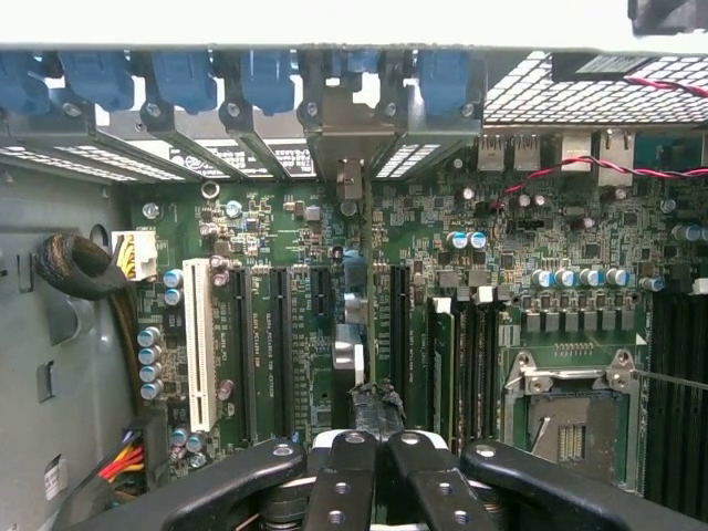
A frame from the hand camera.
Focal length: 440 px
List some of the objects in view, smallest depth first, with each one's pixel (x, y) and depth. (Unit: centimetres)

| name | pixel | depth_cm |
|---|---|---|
| blue plastic latch | [184, 79] | 9.8 |
| blue plastic latch | [103, 79] | 9.9 |
| blue plastic latch | [267, 84] | 10.1 |
| blue plastic latch | [444, 75] | 10.2 |
| blue plastic latch | [357, 61] | 10.4 |
| black cable bundle | [75, 266] | 16.2 |
| black cable bundle | [93, 496] | 17.3 |
| white power connector | [138, 259] | 20.2 |
| white power connector | [699, 285] | 21.7 |
| green motherboard | [526, 323] | 22.9 |

